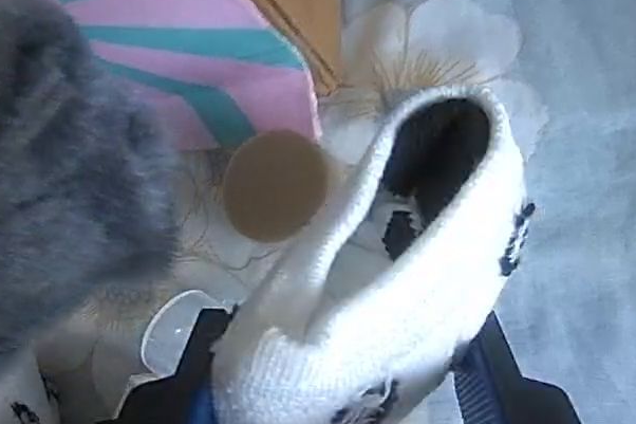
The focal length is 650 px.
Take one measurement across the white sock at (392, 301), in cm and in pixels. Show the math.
Actual span ≈ 3.3 cm
Opposite edges: (302, 231), (458, 353)
Span in the image = sqrt((458 - 302)^2 + (353 - 231)^2) = 198 px
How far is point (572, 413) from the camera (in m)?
0.08
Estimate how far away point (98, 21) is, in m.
0.15
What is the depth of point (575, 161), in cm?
17.6
